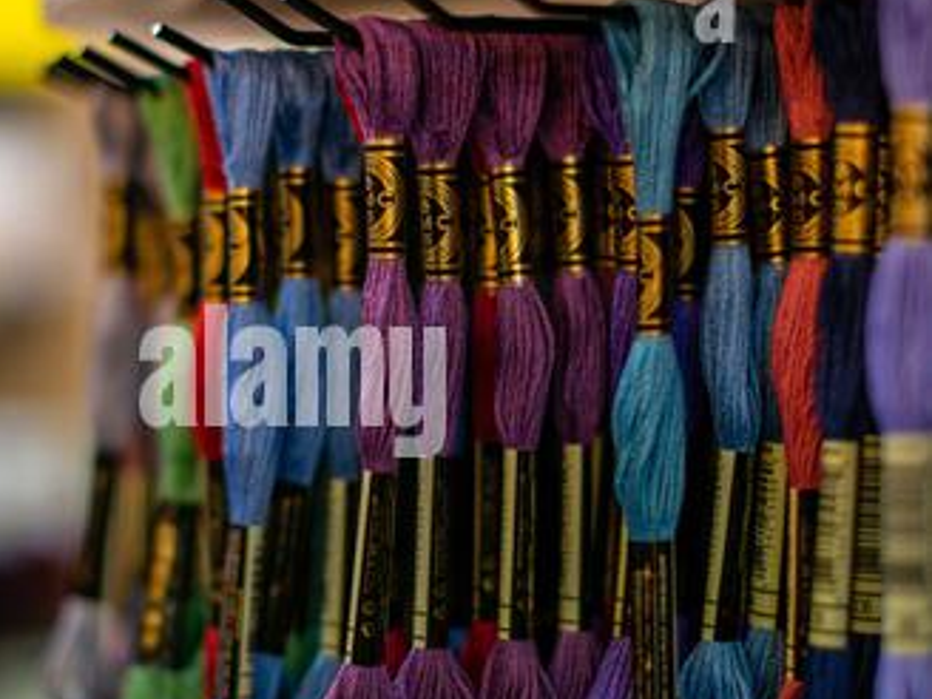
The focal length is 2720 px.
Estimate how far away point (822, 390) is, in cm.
54.1
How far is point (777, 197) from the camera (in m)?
0.545
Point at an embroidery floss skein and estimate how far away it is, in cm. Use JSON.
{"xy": [836, 393], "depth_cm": 54.0}
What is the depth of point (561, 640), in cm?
56.5
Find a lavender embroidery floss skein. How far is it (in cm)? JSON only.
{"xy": [362, 677], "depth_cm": 55.7}
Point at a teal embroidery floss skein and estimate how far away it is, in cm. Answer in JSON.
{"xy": [652, 396], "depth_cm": 54.8}
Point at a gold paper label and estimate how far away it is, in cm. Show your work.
Position in the image: (833, 544)
Edges: (828, 646), (842, 441)
Span in pixels = sqrt((842 - 828)^2 + (646 - 441)^2) = 205 px
Real span ≈ 4.1 cm
Distance from the camera = focal length * real span / span in pixels = 2720 * 4.1 / 205 = 54.4 cm
